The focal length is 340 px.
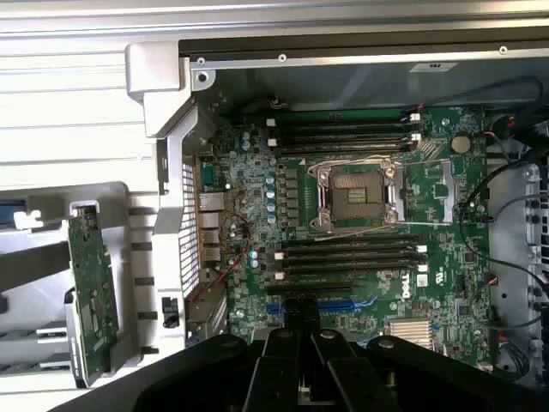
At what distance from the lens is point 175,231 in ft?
0.693

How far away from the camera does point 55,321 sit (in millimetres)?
366

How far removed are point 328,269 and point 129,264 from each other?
0.221 m

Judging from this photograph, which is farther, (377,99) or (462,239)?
(462,239)

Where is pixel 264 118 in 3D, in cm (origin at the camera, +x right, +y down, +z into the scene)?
(-1.0, -9.6, 35.7)

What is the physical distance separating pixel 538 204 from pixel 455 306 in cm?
13.7

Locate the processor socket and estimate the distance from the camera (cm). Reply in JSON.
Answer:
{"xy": [357, 193], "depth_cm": 35.9}

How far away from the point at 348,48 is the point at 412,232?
223 mm

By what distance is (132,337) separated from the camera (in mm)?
375

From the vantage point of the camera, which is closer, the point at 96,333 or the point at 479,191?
the point at 96,333

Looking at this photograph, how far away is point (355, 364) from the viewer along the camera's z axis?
86 mm

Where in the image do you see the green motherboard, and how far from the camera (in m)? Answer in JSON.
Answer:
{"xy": [257, 215], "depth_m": 0.361}

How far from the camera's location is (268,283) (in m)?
0.363

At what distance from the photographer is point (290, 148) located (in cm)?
35.6

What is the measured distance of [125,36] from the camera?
37.1 cm

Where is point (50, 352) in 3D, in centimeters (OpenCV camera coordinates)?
(-24.7, 15.7, 36.9)

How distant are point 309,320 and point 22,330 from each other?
38.7cm

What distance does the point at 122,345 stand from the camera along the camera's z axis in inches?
14.16

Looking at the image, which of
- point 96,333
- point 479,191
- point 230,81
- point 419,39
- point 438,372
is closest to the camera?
point 438,372
